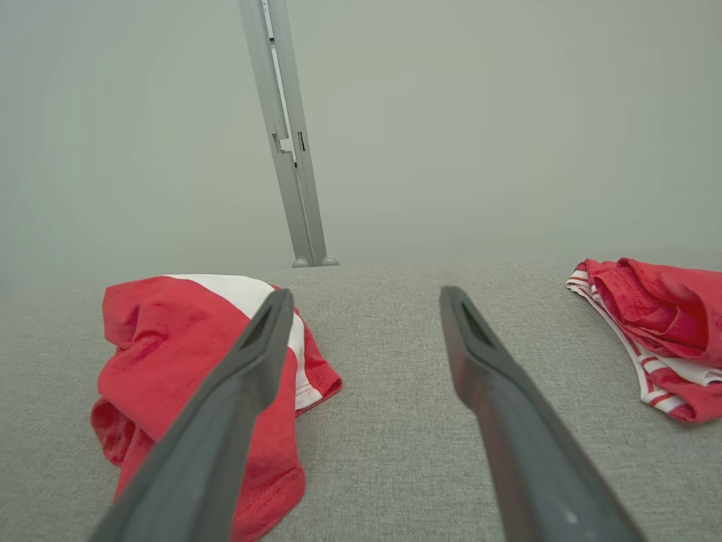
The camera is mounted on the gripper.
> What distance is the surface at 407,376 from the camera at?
about 0.279 m
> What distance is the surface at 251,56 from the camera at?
about 0.641 m
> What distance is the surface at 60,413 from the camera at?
about 0.284 m
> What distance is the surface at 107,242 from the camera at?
about 0.846 m
